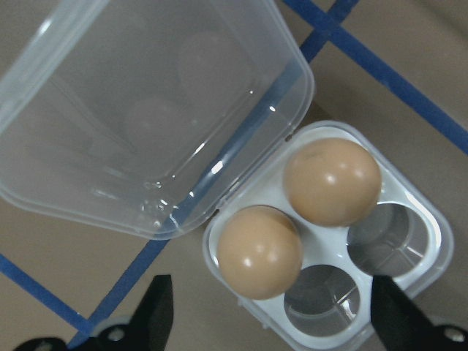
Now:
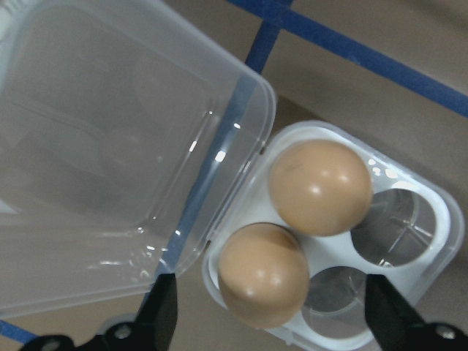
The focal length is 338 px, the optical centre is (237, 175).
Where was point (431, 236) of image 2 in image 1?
[421, 255]
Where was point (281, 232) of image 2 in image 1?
[285, 218]
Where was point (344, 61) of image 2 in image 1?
[376, 83]
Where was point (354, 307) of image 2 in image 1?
[331, 314]
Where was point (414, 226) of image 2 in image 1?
[406, 247]
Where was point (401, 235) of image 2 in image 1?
[390, 255]
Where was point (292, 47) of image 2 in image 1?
[333, 59]
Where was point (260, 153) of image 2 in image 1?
[285, 140]
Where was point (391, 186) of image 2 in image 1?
[394, 200]
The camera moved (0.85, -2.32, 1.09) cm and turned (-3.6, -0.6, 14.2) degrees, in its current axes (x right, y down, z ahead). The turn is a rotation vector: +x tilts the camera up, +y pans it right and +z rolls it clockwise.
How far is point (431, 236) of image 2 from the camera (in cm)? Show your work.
Match in image 1: (421, 255)
Lens distortion: small
With the camera's turn undone = (421, 255) rotated by (3.6, 0.6, -14.2) degrees = (435, 186)
Shift in y = 186 - 236 = -50 px
Pixels from centre = 186 - 175 = 11 px
Depth = (focal length * move down - pixels from centre * move ahead) / shift = (338 * (-2.32) - 11 * 1.09) / (-50) = (-784.16 - 11.99) / (-50) = -796.15 / (-50) = 15.9 cm
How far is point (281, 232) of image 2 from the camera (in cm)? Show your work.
Match in image 1: (285, 218)
Lens distortion: small
With the camera's turn undone = (285, 218) rotated by (3.6, 0.6, -14.2) degrees = (295, 183)
Shift in y = 183 - 232 = -49 px
Pixels from centre = 183 - 175 = 8 px
Depth = (focal length * move down - pixels from centre * move ahead) / shift = (338 * (-2.32) - 8 * 1.09) / (-49) = (-784.16 - 8.72) / (-49) = -792.88 / (-49) = 16.2 cm
